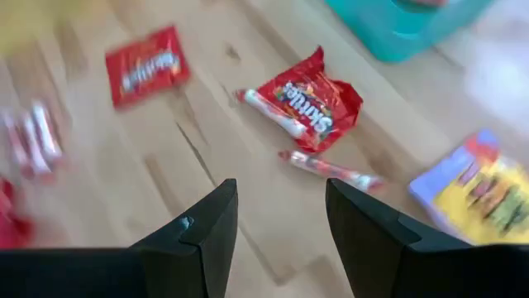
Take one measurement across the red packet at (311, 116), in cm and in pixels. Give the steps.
Physical span ≈ 8.1 cm
Edge pixels: (278, 74), (332, 144)
Apparent span = √((332 - 278)² + (144 - 74)²) = 88 px
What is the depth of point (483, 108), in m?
0.217
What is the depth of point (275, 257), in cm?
20.4
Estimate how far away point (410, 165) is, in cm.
21.1
